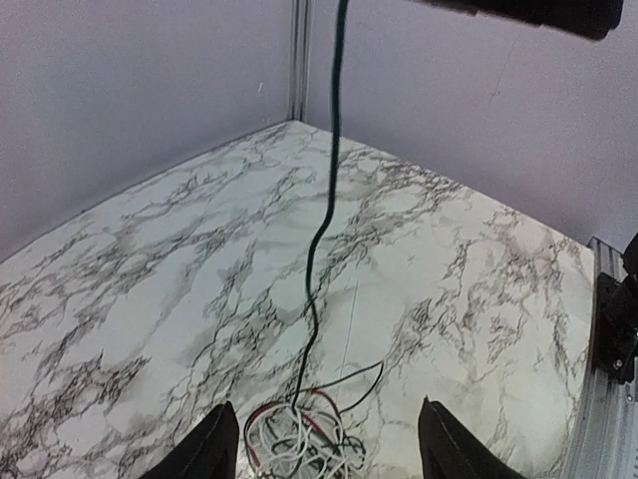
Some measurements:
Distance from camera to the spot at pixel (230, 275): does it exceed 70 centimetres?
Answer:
No
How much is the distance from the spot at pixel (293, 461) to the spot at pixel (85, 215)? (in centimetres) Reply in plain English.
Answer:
Straight-line distance, the spot at pixel (293, 461) to the spot at pixel (85, 215): 47.6 centimetres.
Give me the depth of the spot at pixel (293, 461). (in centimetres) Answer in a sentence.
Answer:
The spot at pixel (293, 461) appears at a camera distance of 22.9 centimetres.
